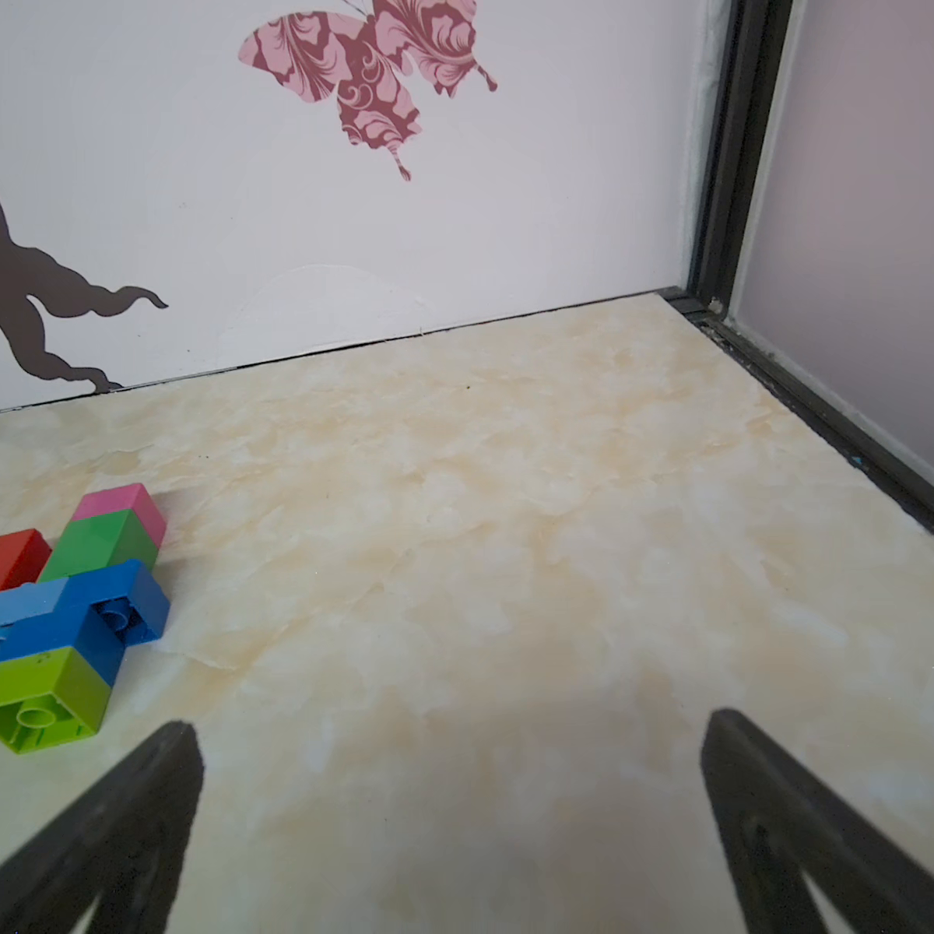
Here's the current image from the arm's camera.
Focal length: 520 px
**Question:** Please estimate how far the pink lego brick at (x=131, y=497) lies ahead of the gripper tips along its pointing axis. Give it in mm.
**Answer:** approx. 175 millimetres

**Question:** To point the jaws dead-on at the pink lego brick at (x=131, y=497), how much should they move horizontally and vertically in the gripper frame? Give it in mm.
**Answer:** 173 millimetres to the left, 58 millimetres down

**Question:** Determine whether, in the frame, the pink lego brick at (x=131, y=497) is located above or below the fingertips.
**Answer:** above

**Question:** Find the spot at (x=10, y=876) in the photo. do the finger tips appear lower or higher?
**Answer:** higher

